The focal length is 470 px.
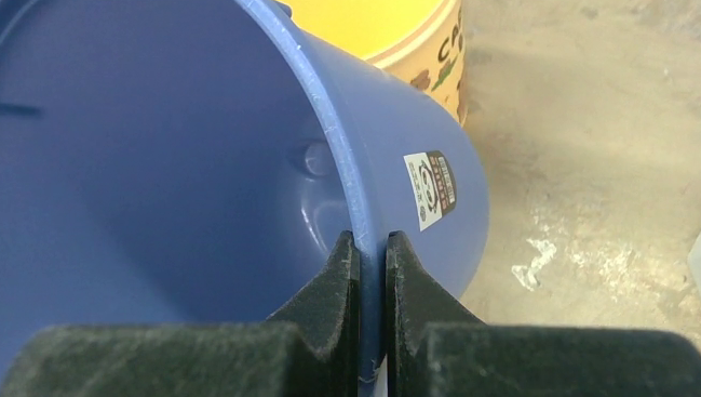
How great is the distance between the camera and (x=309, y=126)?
28.1 centimetres

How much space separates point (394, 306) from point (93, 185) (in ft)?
0.789

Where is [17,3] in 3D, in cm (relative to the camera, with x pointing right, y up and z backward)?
(-13.9, 8.1, -20.1)

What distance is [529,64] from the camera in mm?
617

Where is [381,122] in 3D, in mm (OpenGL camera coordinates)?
(10, 24, -148)

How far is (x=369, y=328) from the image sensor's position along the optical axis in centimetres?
11.5

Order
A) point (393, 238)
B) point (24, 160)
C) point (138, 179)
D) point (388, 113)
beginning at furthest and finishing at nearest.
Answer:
point (138, 179) → point (24, 160) → point (388, 113) → point (393, 238)

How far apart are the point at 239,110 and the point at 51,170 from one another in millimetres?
104

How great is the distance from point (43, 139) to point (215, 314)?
5.23 inches

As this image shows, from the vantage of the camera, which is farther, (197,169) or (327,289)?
(197,169)

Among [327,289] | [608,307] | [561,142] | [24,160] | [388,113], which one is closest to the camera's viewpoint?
[327,289]

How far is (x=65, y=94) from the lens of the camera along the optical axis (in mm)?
243

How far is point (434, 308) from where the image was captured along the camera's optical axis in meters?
0.085

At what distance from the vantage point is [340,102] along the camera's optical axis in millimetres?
125

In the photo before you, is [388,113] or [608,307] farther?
[608,307]

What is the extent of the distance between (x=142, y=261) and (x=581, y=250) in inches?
17.08

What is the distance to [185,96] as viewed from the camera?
26.0 cm

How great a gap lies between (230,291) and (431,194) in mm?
174

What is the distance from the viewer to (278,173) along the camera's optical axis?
0.299 metres

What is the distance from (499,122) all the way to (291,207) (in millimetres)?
384

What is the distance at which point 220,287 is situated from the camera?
0.293 meters

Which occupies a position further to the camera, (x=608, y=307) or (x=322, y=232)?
(x=608, y=307)

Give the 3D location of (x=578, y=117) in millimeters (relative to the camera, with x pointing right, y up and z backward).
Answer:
(284, 101, -564)
